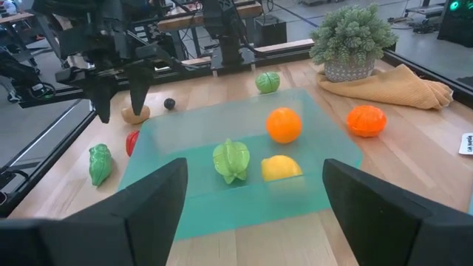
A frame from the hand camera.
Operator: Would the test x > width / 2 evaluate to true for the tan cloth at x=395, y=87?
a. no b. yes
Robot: b. yes
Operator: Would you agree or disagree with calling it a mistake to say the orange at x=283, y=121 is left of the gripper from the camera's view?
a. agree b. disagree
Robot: a. agree
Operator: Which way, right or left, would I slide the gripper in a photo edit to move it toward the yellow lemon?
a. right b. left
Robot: a. right
